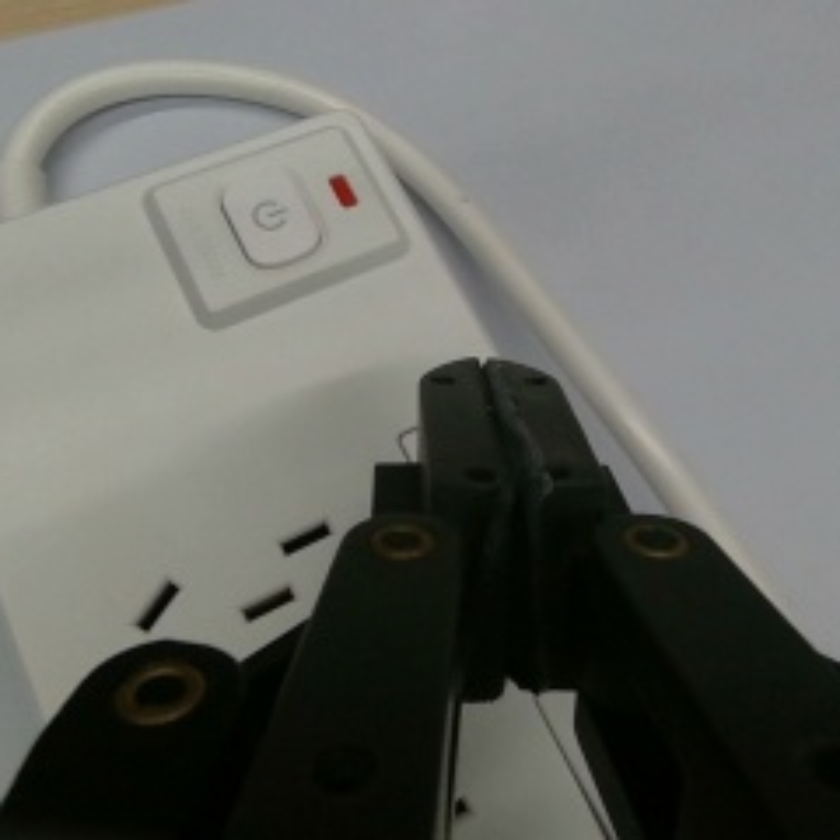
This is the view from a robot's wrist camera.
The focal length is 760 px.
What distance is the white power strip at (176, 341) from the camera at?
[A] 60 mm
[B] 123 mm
[B] 123 mm
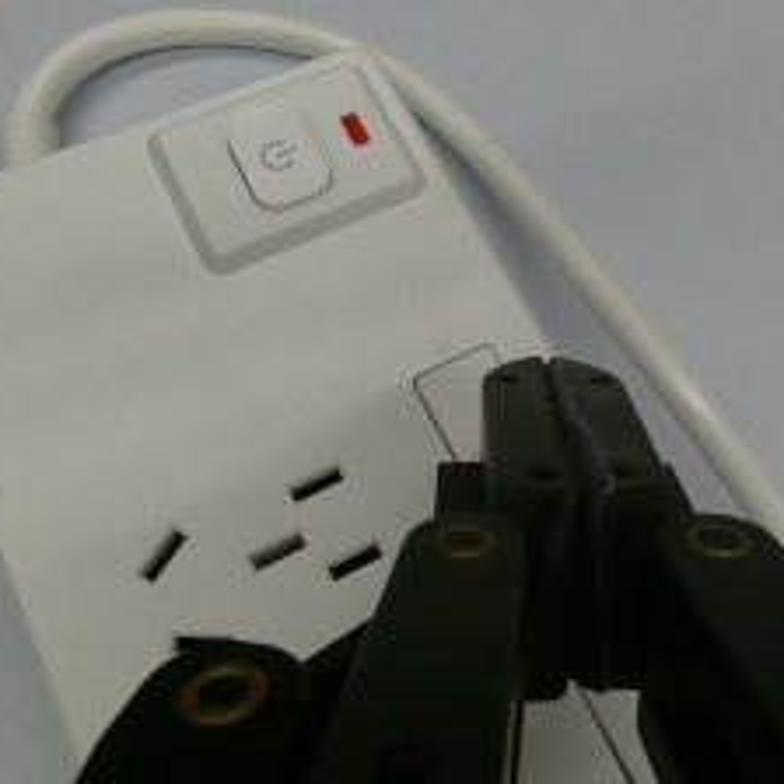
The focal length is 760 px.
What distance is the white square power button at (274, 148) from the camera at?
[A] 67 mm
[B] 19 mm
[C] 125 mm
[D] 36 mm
[C] 125 mm
